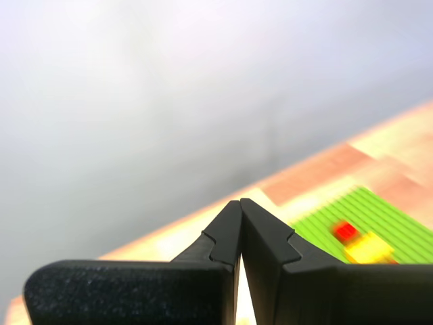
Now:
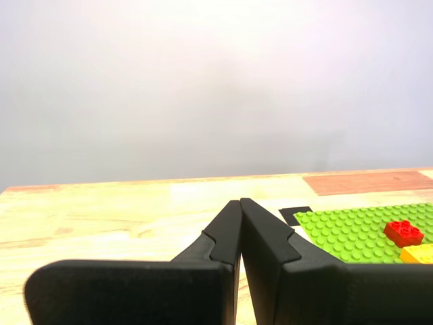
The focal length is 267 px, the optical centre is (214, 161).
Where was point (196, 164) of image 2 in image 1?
[162, 169]
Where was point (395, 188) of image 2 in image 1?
[335, 175]
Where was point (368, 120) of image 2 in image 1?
[304, 78]
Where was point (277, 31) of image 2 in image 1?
[198, 24]
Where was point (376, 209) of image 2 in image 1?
[323, 208]
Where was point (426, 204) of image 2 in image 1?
[360, 188]
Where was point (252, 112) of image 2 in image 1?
[198, 107]
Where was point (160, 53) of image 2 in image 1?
[89, 83]
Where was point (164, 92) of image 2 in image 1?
[108, 118]
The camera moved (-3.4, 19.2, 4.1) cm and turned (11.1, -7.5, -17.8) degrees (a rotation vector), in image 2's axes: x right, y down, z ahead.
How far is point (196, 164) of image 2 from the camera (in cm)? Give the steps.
Match in image 1: (162, 169)
Lens distortion: small
Without the rotation = (162, 169) rotated by (-11.1, 7.5, 17.8) degrees = (189, 209)
Disparity in y = 209 - 164 = 45 px
Pixels from centre = 209 - 161 = 48 px
Depth = (focal length * move down - pixels from centre * move ahead) / disparity = (267 * 19.2 - 48 * 4.1) / 45 = (5126.4 - 196.8) / 45 = 4929.6 / 45 = 109.5 cm
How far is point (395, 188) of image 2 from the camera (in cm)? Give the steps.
Match in image 1: (335, 175)
Lens distortion: small
Without the rotation = (335, 175) rotated by (-11.1, 7.5, 17.8) degrees = (366, 277)
Disparity in y = 277 - 188 = 89 px
Pixels from centre = 277 - 161 = 116 px
Depth = (focal length * move down - pixels from centre * move ahead) / disparity = (267 * 19.2 - 116 * 4.1) / 89 = (5126.4 - 475.6) / 89 = 4650.8 / 89 = 52.3 cm
